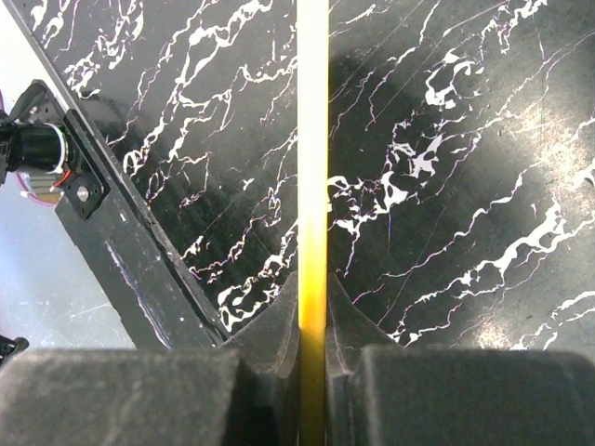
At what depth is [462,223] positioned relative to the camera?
0.309 metres

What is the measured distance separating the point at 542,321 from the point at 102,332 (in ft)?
1.747

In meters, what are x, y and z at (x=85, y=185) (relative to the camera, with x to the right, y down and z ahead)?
(-0.275, -0.049, 0.535)

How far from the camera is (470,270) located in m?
0.310

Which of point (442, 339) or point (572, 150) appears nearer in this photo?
point (572, 150)

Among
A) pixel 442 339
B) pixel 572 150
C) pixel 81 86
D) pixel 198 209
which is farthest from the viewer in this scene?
pixel 81 86

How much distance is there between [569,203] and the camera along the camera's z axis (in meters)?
0.271

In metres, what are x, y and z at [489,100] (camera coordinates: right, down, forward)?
(0.142, -0.090, 0.289)

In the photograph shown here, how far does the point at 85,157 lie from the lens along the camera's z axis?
52.6 cm

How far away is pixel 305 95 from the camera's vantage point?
0.086 metres

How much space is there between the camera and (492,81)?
28.7 cm

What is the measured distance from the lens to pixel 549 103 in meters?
0.270

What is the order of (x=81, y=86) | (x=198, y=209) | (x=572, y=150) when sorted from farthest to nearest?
(x=81, y=86), (x=198, y=209), (x=572, y=150)

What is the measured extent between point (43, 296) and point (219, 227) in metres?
0.378

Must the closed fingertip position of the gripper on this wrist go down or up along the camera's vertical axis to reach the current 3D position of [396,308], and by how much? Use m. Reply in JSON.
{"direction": "down", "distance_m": 0.055}

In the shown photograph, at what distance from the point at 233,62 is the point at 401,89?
0.173 metres

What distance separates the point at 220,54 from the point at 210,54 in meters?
0.013

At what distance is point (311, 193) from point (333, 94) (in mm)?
284

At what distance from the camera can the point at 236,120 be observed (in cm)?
40.6

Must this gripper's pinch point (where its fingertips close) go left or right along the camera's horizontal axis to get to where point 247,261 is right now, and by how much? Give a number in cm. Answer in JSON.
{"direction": "left", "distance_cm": 5.1}

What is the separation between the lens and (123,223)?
0.515 metres

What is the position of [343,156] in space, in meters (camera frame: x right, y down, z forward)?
(0.041, -0.058, 0.353)

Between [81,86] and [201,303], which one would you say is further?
[81,86]

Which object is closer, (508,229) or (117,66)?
(508,229)

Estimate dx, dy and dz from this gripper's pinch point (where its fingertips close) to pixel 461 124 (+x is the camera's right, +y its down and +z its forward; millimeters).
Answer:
(125, -94, 152)

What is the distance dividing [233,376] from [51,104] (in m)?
0.626

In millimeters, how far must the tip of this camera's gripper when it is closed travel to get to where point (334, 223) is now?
219
